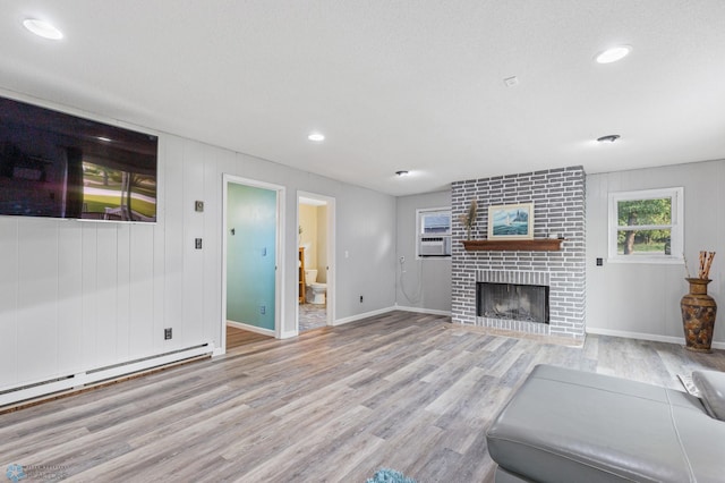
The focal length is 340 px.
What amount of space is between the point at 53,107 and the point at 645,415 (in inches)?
177

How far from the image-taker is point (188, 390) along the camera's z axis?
2961 millimetres

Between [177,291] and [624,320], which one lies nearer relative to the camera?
[177,291]

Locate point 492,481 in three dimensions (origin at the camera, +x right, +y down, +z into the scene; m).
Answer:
(0.68, 1.26, 1.81)

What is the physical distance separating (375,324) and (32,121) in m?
4.68

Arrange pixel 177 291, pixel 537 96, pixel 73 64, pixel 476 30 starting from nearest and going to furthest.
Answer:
pixel 476 30, pixel 73 64, pixel 537 96, pixel 177 291

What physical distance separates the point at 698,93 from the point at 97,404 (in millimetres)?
5198

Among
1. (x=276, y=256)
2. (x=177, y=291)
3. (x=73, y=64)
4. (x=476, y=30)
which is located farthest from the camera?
(x=276, y=256)

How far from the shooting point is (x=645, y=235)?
4.89 m

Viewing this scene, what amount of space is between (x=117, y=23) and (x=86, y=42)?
354 mm

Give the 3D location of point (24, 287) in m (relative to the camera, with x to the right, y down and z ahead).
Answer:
(-2.63, 0.36, 2.68)

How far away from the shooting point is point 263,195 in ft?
16.8

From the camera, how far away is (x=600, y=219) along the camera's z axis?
16.9ft

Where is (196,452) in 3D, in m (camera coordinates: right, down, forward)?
(-0.98, 1.25, 2.04)

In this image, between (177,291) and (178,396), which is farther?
(177,291)

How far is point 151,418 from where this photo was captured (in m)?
2.46

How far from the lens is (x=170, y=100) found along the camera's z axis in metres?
2.80

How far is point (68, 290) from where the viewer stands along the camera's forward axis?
2.90 m

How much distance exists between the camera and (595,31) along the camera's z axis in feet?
6.17

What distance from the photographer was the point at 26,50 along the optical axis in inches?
83.3

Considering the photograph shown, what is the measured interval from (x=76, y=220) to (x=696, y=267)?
23.0 ft

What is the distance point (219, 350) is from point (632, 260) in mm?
5696

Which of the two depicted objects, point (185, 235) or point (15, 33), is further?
point (185, 235)
